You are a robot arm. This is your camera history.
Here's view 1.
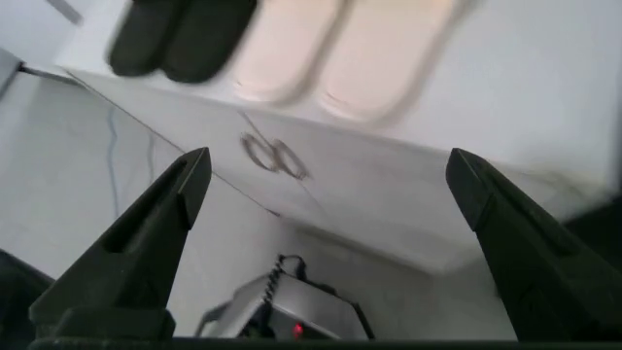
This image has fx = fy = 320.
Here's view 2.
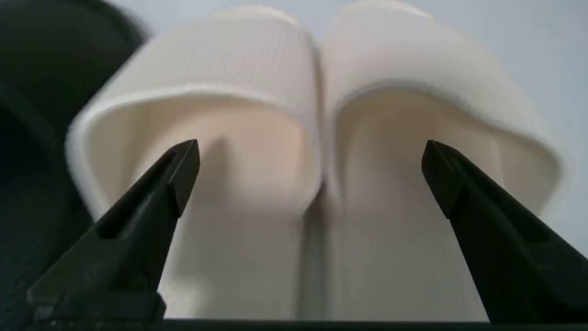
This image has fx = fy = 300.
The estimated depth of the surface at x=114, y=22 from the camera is 8 inches.
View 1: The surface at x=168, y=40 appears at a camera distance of 15 inches.
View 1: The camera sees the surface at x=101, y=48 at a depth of 18 inches.
